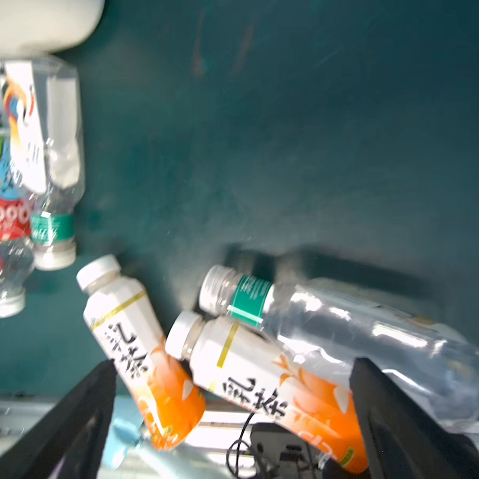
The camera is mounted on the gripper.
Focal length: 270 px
how far away is the green label at column 249, row 298 from the camera in this shot
In cm, please. A rough figure will do. Number only.
Answer: 23
What is the distance between the camera and the bottle at column 119, row 315? In cm, please. A rough figure will do. Number only.
Answer: 26
Edge to edge, how wide is the green label at column 249, row 298? In cm, please. A rough figure will do. Number only.
Answer: 3
